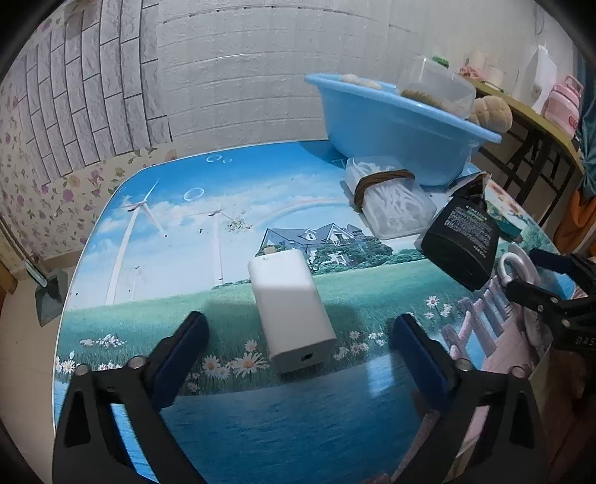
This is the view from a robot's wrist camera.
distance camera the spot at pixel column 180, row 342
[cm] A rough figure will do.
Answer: Its depth is about 8 cm.
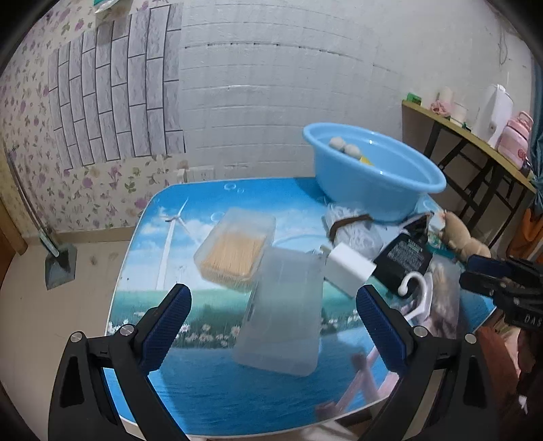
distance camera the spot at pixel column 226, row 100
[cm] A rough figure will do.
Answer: Its depth is about 60 cm.
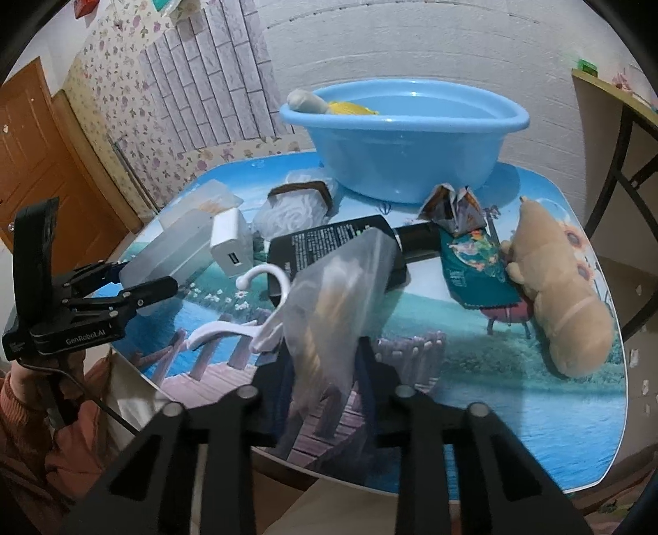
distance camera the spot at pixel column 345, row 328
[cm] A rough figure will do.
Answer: Its depth is about 11 cm.
